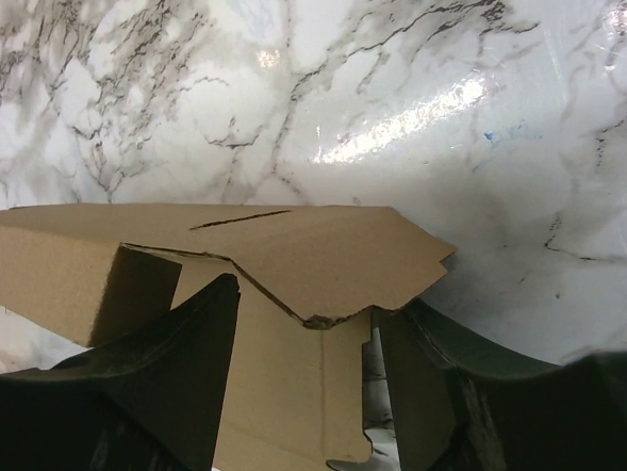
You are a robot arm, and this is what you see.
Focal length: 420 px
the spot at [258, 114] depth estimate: 6.5 inches
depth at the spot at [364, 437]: 6.8 inches
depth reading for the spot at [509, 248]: 4.9 inches
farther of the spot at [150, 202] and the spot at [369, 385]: The spot at [150, 202]
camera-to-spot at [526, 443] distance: 1.9 inches
